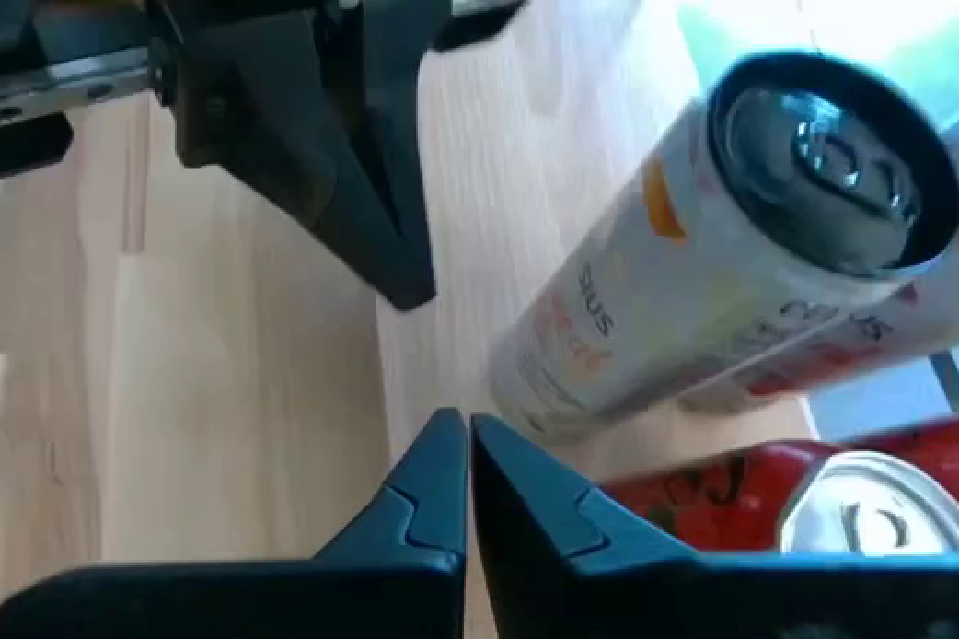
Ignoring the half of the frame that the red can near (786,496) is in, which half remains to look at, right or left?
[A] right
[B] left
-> B
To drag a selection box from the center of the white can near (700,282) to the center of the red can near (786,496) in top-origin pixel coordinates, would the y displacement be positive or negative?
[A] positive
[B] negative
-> A
